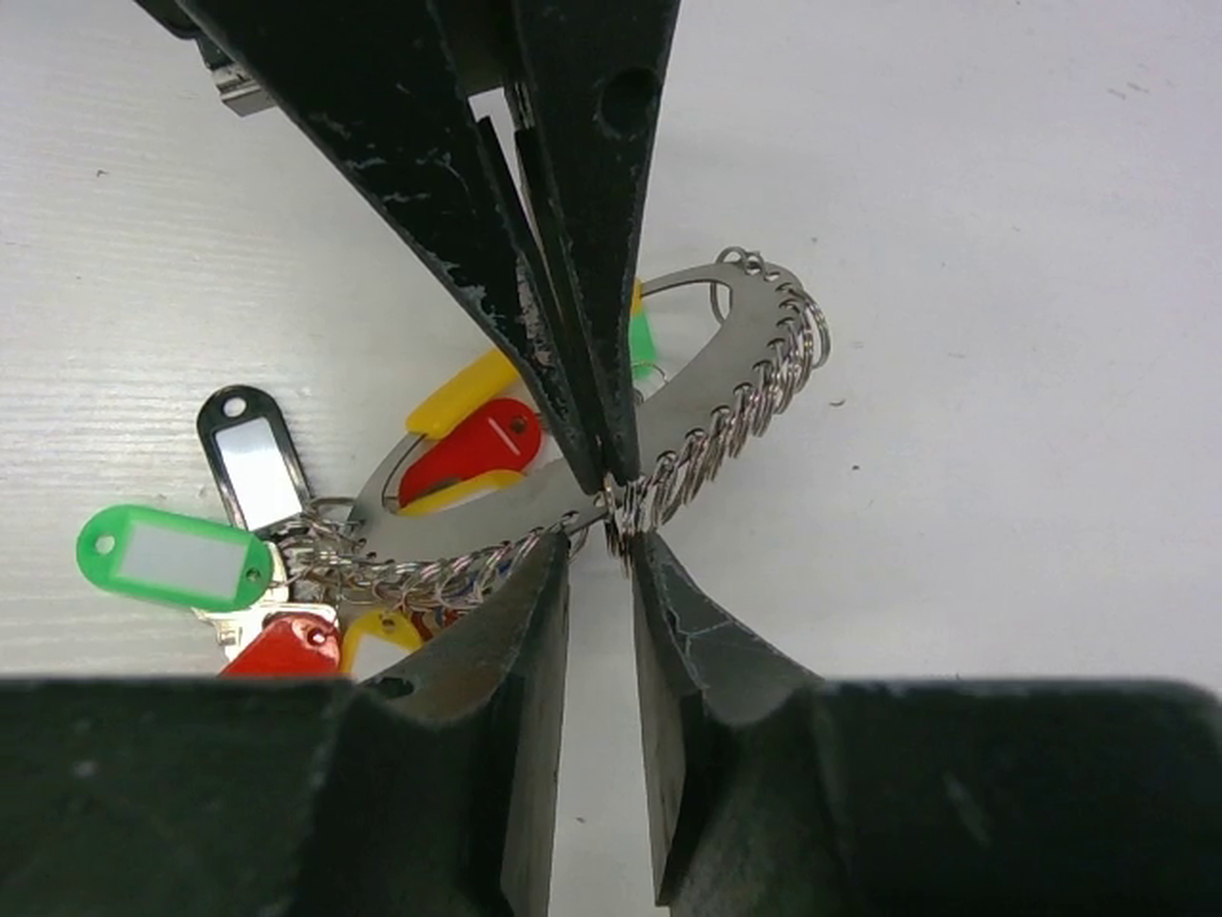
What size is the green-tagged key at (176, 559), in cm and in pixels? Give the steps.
Actual size: about 4.7 cm
Endpoints: (78, 538), (270, 580)
Size in pixels = sqrt((270 - 78)^2 + (580 - 538)^2) = 197 px
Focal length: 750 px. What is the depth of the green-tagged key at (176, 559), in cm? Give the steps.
Depth = focal length * actual size / size in pixels = 750 * 4.7 / 197 = 17.9 cm
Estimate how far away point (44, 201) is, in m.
0.208
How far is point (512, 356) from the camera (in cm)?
11.4
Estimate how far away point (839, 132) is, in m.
0.295
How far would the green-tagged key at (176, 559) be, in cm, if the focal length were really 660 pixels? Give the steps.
Depth = focal length * actual size / size in pixels = 660 * 4.7 / 197 = 15.7 cm
